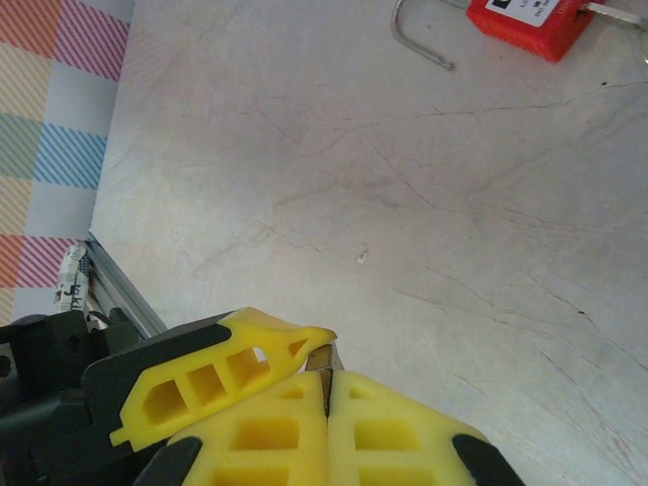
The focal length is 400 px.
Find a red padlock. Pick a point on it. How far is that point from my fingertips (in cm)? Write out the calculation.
Where the fingertips would meet: pixel (325, 394), depth ≈ 9.3 cm
Red padlock: pixel (543, 27), depth ≈ 16.1 cm
Ahead = object depth - fingertip depth = 16.1 - 9.3 = 6.8 cm
Right of the fingertips ≈ 9.0 cm
Down from the fingertips ≈ -12.4 cm
Straight-line distance = √(ahead² + right² + down²) = √(6.8² + 9.0² + (-12.4)²) = 16.8 cm
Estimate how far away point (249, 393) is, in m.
0.114
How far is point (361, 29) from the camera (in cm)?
25.6
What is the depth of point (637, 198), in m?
0.153
